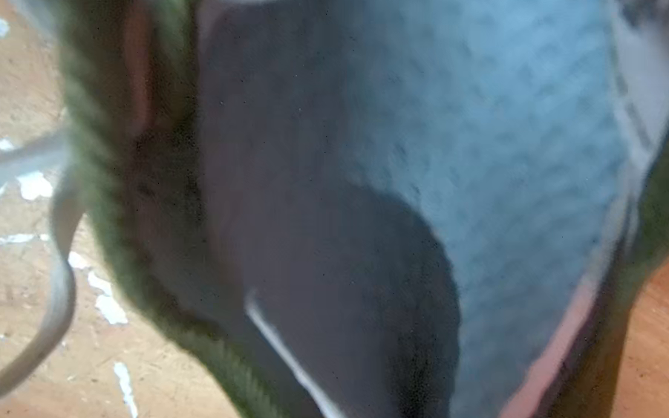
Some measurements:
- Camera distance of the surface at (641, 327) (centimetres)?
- Approximately 14.6 cm
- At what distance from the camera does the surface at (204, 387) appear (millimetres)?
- Approximately 166 mm
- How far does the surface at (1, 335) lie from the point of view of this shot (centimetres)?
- Approximately 16.6 cm
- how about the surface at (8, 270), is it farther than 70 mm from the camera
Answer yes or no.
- Yes
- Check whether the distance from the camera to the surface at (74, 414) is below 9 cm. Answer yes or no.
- No
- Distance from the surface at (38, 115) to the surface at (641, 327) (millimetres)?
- Approximately 183 mm
